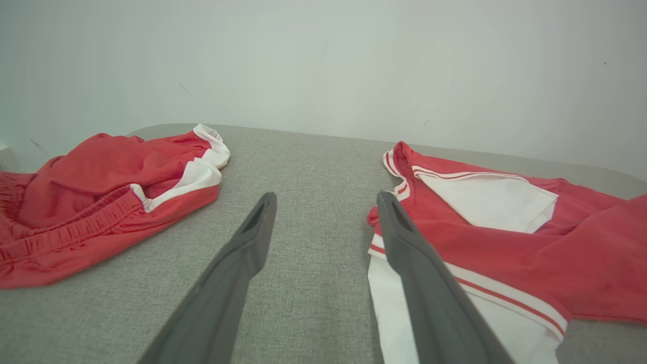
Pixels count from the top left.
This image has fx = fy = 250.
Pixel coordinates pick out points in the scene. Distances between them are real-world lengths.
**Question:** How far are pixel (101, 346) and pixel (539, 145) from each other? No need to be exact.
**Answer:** ~94 centimetres

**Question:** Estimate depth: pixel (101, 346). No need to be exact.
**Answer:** ~15 centimetres

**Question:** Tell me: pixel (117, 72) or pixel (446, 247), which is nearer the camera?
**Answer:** Pixel (446, 247)

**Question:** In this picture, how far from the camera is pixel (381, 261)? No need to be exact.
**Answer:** ~21 centimetres

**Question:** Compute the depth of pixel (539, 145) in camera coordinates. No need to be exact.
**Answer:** ~67 centimetres

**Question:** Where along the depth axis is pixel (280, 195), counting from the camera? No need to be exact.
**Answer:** ~28 centimetres

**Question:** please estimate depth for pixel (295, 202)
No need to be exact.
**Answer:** ~27 centimetres

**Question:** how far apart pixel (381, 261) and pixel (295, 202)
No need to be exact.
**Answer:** ~11 centimetres

